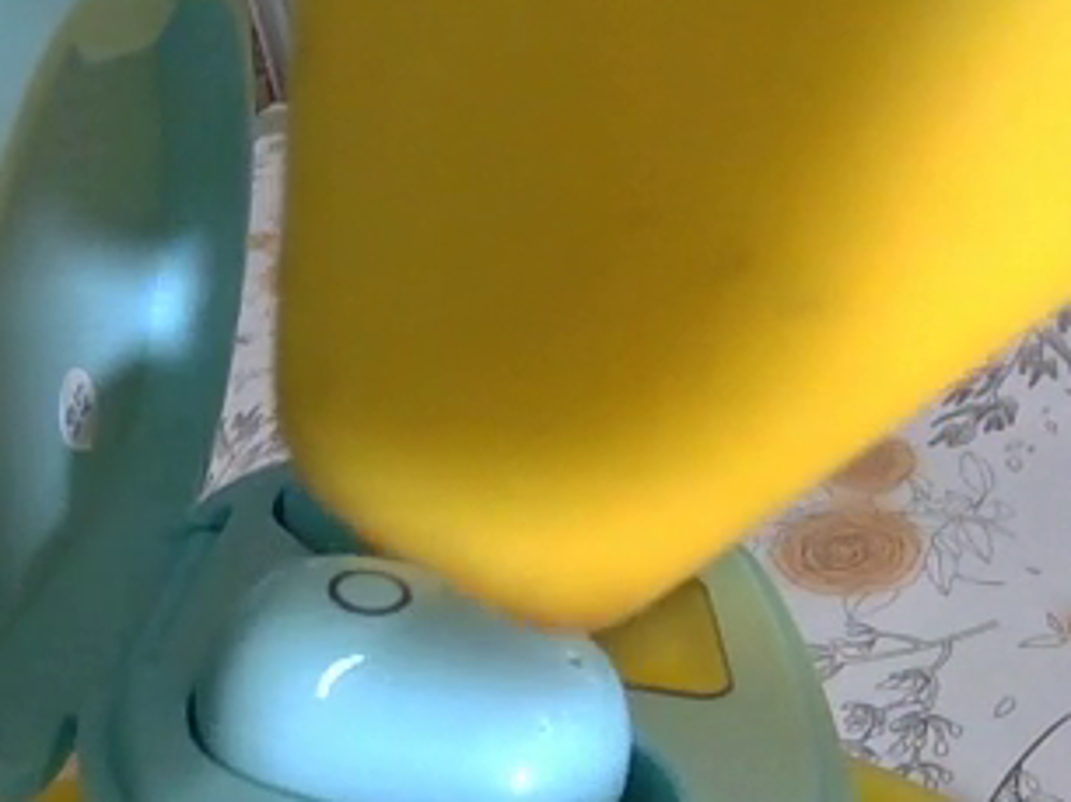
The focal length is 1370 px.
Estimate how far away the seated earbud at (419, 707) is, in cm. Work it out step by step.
Physical size ≈ 2.0 cm
Edges: (231, 634), (622, 787)
Size in pixels = √((622 - 231)² + (787 - 634)²) = 420 px
Depth = focal length × physical size / size in pixels = 1370 × 2.0 / 420 = 6.5 cm
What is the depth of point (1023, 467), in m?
0.383
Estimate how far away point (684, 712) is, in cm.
7.0
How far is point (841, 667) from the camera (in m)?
0.329
